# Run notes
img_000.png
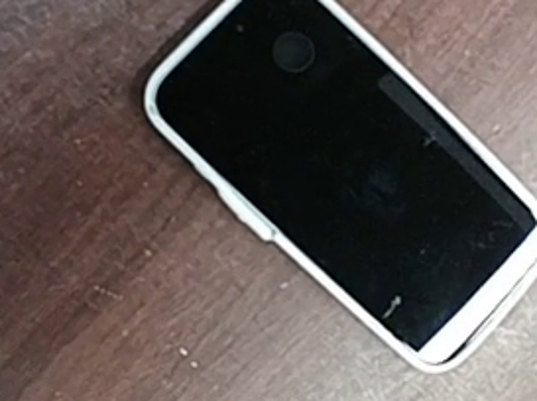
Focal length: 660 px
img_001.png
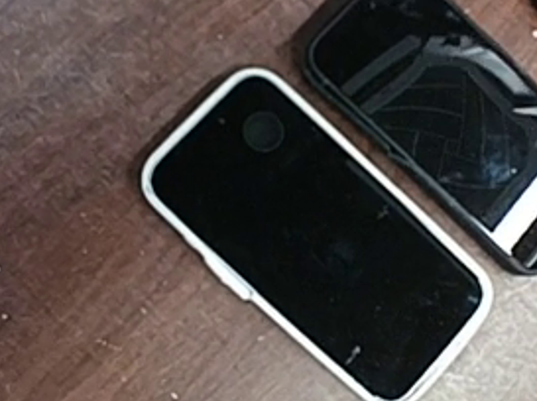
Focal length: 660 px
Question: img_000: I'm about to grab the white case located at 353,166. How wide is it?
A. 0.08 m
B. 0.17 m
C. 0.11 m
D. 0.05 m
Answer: A

